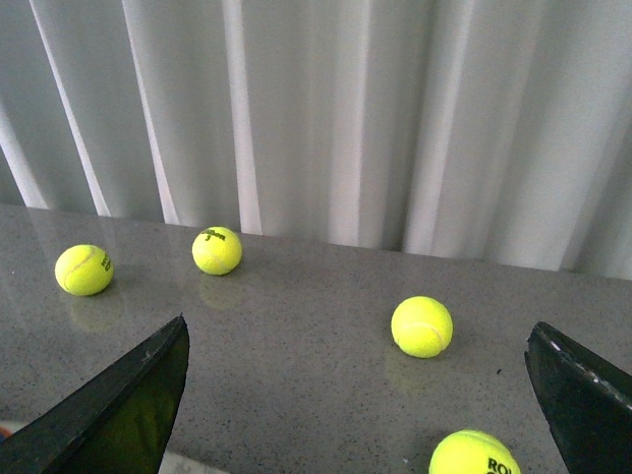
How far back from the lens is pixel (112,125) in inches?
26.2 inches.

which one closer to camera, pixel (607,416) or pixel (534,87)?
Pixel (607,416).

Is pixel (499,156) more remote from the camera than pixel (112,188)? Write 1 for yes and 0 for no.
0

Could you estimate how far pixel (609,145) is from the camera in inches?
20.9 inches.

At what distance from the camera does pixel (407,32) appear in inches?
20.0 inches.

